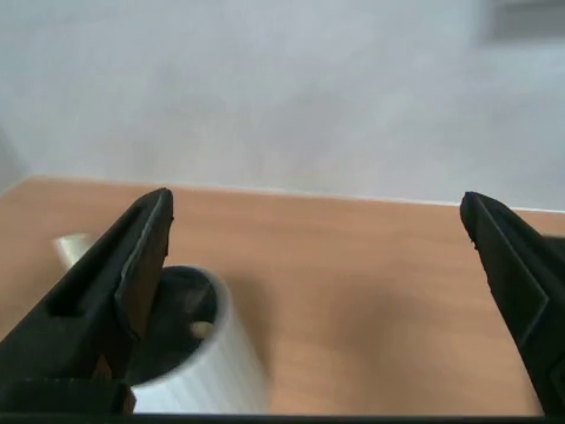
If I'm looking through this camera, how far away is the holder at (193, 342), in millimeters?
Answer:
355 millimeters
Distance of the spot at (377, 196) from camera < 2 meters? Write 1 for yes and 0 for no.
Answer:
1
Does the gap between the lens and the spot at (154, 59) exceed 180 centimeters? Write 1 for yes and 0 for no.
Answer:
0
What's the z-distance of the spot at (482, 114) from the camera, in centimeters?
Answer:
62.0 centimeters
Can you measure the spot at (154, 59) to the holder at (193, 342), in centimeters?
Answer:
61.0 centimeters
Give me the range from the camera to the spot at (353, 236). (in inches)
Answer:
28.0 inches
